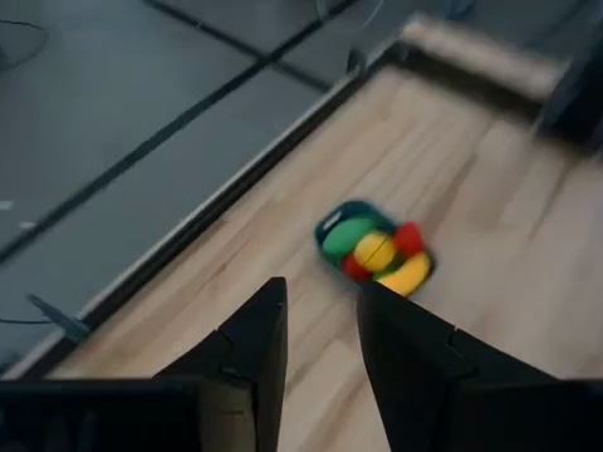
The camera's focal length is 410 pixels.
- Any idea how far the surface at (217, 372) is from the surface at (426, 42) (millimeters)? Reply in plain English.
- I'd say 934 millimetres.
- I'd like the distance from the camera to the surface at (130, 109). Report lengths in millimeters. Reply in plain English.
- Estimated at 2007 millimetres.
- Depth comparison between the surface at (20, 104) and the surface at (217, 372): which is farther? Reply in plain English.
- I'd go with the surface at (20, 104).
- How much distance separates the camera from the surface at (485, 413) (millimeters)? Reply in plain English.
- About 51 millimetres from the camera.
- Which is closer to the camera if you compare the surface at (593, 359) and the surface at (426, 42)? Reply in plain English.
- The closer one is the surface at (593, 359).
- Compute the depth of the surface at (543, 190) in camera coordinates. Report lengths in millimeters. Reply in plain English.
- The camera is 658 millimetres from the surface at (543, 190).
